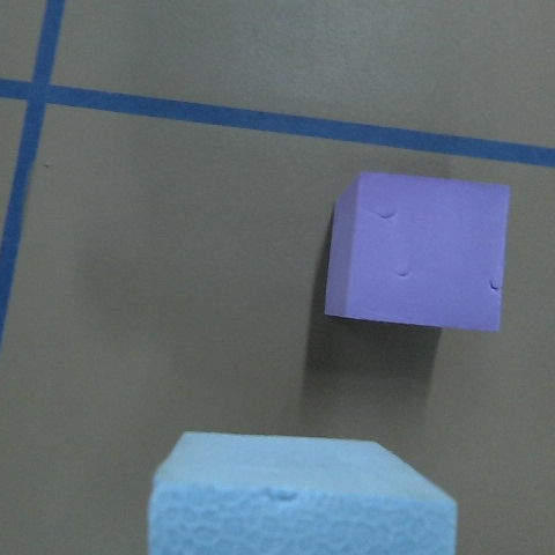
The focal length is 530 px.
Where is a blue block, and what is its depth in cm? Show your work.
Position in the image: (232, 494)
Edges: (153, 493), (444, 493)
Size in the image = 444 - 153 = 291 px
Physical size ~ 6.0 cm
Depth = focal length * physical size / size in the image = 530 * 6.0 / 291 = 10.9 cm
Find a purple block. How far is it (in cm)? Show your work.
Position in the image: (417, 242)
Edges: (411, 322), (424, 177)
Size in the image = sqrt((424 - 411)**2 + (322 - 177)**2) = 146 px
Physical size ~ 5.9 cm
Depth = focal length * physical size / size in the image = 530 * 5.9 / 146 = 21.4 cm
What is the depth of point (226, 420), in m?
0.272
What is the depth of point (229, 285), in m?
0.275
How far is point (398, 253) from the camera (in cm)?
21.4
